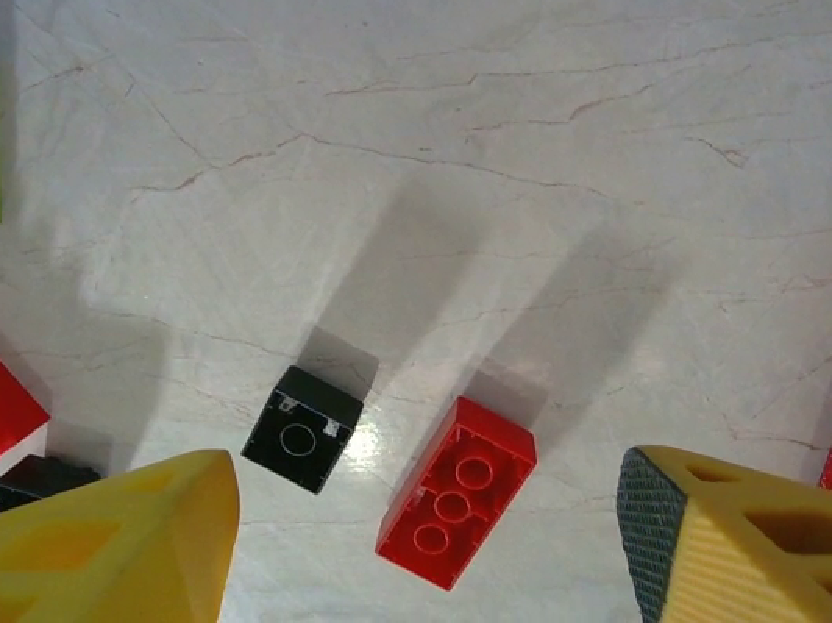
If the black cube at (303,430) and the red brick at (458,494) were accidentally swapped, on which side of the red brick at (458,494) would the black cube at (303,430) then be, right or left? right
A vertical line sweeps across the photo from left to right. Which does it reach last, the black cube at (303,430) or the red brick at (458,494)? the red brick
